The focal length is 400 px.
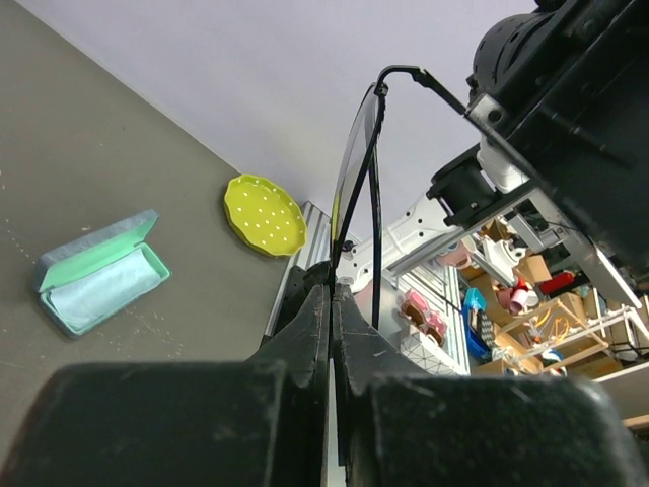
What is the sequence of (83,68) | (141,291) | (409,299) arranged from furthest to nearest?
(409,299) → (83,68) → (141,291)

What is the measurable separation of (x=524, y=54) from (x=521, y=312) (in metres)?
3.210

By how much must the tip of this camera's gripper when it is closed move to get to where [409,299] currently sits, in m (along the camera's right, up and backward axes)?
(0.196, -0.119, -0.833)

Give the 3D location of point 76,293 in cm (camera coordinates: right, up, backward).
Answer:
(-32.0, -6.3, -49.6)

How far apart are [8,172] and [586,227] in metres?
0.654

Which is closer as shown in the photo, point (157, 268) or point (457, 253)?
point (157, 268)

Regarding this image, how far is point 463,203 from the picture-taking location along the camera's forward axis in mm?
546

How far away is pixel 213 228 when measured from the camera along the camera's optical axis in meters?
0.718

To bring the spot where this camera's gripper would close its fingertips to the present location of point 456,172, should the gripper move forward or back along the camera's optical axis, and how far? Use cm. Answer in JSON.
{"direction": "forward", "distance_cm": 39.9}

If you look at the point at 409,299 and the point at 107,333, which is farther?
the point at 409,299

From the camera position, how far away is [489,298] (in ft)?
9.955

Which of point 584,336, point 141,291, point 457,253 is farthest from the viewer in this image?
point 584,336

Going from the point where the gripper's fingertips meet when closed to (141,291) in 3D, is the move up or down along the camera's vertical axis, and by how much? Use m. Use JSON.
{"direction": "down", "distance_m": 0.048}

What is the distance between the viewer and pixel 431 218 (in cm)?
56.8

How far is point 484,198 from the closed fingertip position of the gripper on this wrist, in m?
0.448

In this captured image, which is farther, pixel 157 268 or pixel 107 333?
pixel 157 268

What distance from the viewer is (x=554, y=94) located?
160 mm

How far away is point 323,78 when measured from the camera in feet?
2.484

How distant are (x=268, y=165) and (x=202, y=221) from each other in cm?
25.7

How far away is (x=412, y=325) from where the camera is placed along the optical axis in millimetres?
917

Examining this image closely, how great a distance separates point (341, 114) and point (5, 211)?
1.884ft

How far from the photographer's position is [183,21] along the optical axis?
0.727 meters

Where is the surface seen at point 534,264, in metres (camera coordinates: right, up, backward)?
(1.621, -0.159, -3.111)

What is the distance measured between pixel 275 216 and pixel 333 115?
24.0 centimetres

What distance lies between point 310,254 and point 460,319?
56.2cm

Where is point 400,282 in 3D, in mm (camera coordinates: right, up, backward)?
(184, -101, -1042)

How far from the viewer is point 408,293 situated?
1.011 meters
